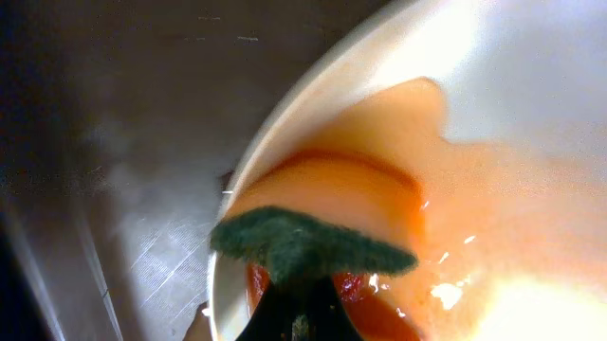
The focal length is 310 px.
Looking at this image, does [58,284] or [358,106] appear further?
[58,284]

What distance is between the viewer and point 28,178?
0.114 metres

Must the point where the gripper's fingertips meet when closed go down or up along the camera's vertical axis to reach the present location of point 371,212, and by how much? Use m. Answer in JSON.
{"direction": "up", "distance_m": 0.023}

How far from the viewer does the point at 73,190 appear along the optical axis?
0.112 m

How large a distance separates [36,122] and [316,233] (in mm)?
103

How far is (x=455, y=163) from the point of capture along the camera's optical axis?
85 mm

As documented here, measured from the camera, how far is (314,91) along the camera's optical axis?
82 millimetres

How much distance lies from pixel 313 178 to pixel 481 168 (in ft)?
0.152

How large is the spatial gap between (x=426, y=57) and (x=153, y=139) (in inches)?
3.32

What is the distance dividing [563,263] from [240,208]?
9.2cm

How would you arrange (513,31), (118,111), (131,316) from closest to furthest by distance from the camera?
(513,31) < (118,111) < (131,316)

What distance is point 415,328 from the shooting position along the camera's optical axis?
9.8 centimetres

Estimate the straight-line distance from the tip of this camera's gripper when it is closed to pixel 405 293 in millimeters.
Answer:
33

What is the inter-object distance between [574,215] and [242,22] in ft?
0.337

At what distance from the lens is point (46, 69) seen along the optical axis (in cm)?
9.7

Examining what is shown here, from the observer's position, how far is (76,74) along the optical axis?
0.096m

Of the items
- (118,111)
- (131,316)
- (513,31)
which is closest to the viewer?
(513,31)

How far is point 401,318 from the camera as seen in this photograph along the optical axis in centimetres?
9.8

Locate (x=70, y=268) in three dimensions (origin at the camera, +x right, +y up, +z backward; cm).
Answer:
(-9.7, -4.0, -12.6)

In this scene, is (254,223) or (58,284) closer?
(254,223)

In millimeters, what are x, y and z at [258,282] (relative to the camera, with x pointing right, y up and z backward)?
(-15, -36, -98)

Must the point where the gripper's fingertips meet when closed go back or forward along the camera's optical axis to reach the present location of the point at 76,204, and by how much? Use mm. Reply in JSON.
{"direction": "forward", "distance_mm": 19}

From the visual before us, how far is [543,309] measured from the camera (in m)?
0.089

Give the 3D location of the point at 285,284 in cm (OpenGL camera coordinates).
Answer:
(-0.5, -2.9, -7.8)

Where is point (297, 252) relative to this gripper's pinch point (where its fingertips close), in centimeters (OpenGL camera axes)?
(-0.1, 1.2, 1.4)

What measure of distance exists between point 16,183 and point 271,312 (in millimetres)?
117
